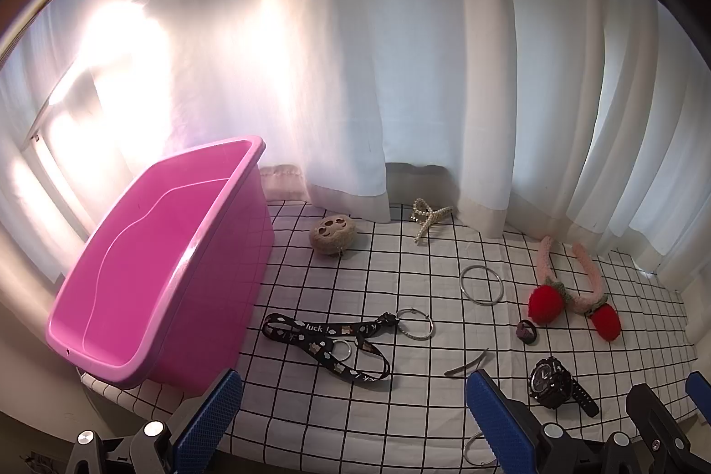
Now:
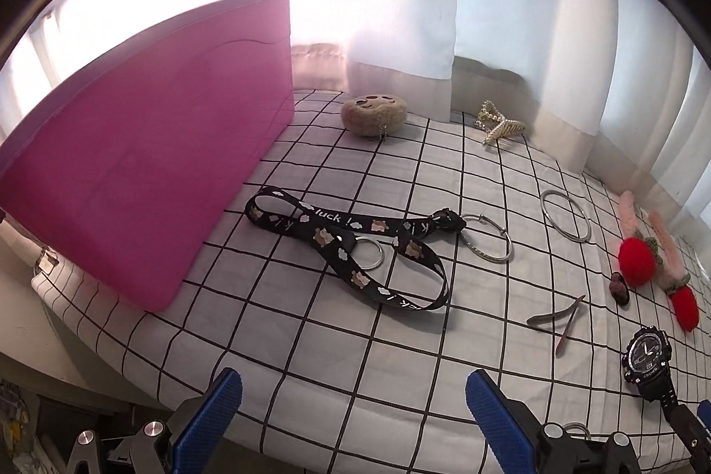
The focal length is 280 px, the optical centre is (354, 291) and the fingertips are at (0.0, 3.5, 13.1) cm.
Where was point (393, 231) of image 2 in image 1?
[355, 332]
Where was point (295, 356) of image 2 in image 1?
[311, 415]
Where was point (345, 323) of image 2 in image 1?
[335, 394]
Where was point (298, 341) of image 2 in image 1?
[311, 407]
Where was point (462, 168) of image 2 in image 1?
[399, 269]
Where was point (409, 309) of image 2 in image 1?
[369, 381]
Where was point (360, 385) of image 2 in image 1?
[348, 425]
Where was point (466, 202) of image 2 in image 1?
[401, 299]
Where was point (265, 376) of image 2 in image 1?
[296, 428]
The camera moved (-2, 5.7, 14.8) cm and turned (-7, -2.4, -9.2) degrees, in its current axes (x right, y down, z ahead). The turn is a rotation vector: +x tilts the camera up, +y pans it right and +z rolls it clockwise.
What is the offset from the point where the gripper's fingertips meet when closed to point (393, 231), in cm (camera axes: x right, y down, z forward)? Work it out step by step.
Match in image 1: (355, 332)
Lens distortion: small
With the camera's turn undone = (355, 332) rotated by (7, 2.4, 9.2) degrees = (363, 298)
Disparity in y = 298 - 231 = 67 px
Pixels from centre = 298 - 291 = 7 px
Depth = (focal length * move down - pixels from centre * move ahead) / disparity = (280 * 5.7 - 7 * 14.8) / 67 = (1596 - 103.6) / 67 = 1492.4 / 67 = 22.3 cm
Right of the camera = (x - centre x) * depth / focal length = (393 - 354) * 22.3 / 280 = 3.1 cm
Down from the camera = (y - centre y) * depth / focal length = (231 - 291) * 22.3 / 280 = -4.8 cm
From the fingertips = (right, down, depth) - fingertips = (3.1, -4.8, 22.3) - (0.0, 3.5, 13.1) = (3.1, -8.3, 9.2) cm
If I closed now, would that point be between the fingertips? no
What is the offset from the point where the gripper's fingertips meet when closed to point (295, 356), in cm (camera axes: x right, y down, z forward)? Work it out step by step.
Match in image 1: (311, 415)
Lens distortion: too large to triangulate
Estimated depth ≈ 17.5 cm
Right of the camera ≈ -3.8 cm
Down from the camera ≈ 4.2 cm
From the fingertips = (right, down, depth) - fingertips = (-3.8, 4.2, 17.5) - (0.0, 3.5, 13.1) = (-3.8, 0.7, 4.4) cm
If I closed now, would that point be between the fingertips? no
